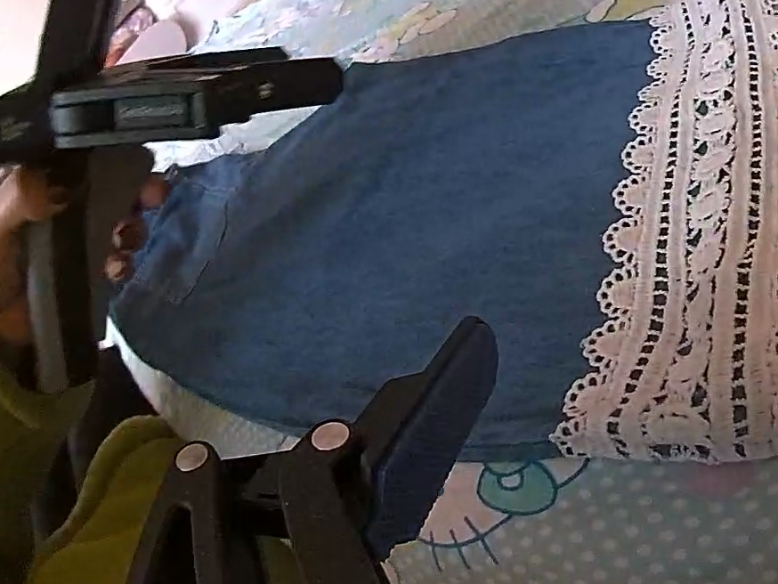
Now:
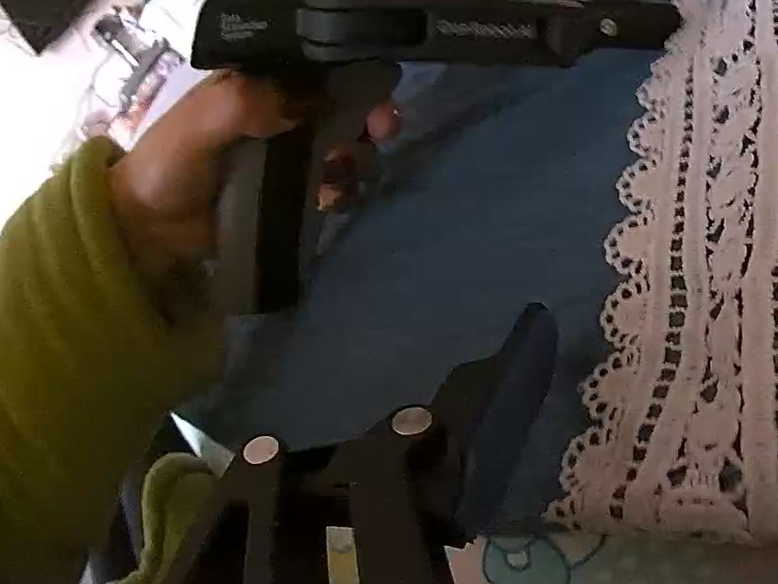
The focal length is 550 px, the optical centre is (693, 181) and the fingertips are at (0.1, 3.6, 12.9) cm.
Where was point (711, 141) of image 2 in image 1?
[692, 168]
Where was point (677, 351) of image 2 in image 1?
[660, 322]
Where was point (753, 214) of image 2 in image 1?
[726, 228]
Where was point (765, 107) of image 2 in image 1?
[738, 148]
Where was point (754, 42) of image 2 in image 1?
[733, 93]
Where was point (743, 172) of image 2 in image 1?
[719, 196]
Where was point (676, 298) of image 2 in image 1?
[659, 284]
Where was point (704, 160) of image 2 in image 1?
[686, 182]
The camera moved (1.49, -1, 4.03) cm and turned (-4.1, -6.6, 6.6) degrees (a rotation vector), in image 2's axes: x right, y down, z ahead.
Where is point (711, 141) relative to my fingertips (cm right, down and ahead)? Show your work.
In image 1: (692, 168)
Lens distortion: small
Corrected for the turn = (692, 168) rotated by (4.1, 6.6, -6.6) degrees = (752, 125)
Parallax in x = 752 - 711 = 41 px
Pixels from centre = 752 - 693 = 59 px
Depth = (focal length * move right - pixels from centre * move ahead) / parallax = (550 * 1.49 - 59 * 4.03) / 41 = (819.5 - 237.77) / 41 = 581.73 / 41 = 14.2 cm
Right of the camera = (x - centre x) * depth / focal length = (711 - 693) * 14.2 / 550 = 0.5 cm
Down from the camera = (y - centre y) * depth / focal length = (141 - 181) * 14.2 / 550 = -1.0 cm
From the fingertips = (right, down, depth) - fingertips = (0.5, -1.0, 14.2) - (0.1, 3.6, 12.9) = (0.4, -4.6, 1.3) cm
Would closing now pinch that exact spot? no
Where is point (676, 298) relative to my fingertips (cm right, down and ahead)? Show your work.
In image 1: (659, 284)
Lens distortion: small
Corrected for the turn = (659, 284) rotated by (4.1, 6.6, -6.6) degrees = (732, 243)
Parallax in x = 732 - 676 = 56 px
Pixels from centre = 732 - 693 = 39 px
Depth = (focal length * move right - pixels from centre * move ahead) / parallax = (550 * 1.49 - 39 * 4.03) / 56 = (819.5 - 157.17) / 56 = 662.33 / 56 = 11.8 cm
Right of the camera = (x - centre x) * depth / focal length = (676 - 693) * 11.8 / 550 = -0.4 cm
Down from the camera = (y - centre y) * depth / focal length = (298 - 181) * 11.8 / 550 = 2.5 cm
From the fingertips = (right, down, depth) - fingertips = (-0.4, 2.5, 11.8) - (0.1, 3.6, 12.9) = (-0.5, -1.1, -1.1) cm
Would closing now pinch that exact spot? maybe
